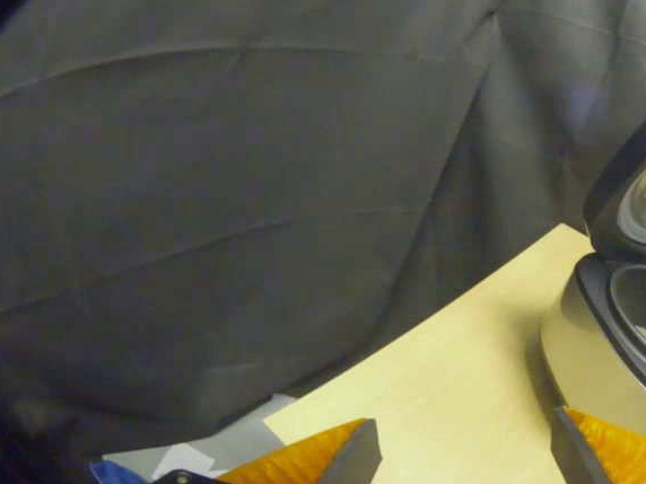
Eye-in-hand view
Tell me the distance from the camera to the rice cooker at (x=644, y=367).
211 millimetres
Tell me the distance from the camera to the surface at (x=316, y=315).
1002 millimetres
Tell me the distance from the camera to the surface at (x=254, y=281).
854 millimetres
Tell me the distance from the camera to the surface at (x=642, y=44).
475 millimetres
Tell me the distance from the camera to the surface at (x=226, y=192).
707 millimetres
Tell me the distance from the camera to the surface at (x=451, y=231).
1063 millimetres
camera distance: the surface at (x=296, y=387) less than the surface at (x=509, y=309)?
No
